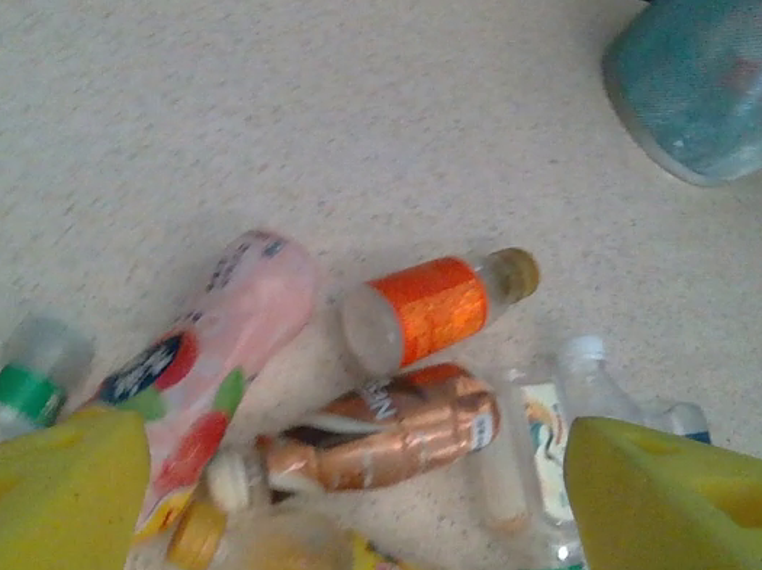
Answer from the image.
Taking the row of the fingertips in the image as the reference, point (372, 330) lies above it.
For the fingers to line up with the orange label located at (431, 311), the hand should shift 5 cm right.
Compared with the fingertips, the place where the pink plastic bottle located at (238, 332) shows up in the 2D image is higher.
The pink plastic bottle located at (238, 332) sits 20 cm from the gripper's fingertips.
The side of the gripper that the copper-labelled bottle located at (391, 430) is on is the right.
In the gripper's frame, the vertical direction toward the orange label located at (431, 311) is down.
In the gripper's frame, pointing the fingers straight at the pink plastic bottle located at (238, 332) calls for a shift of 6 cm left and 10 cm down.
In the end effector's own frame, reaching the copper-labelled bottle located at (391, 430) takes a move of 2 cm right, 16 cm down and 16 cm forward.
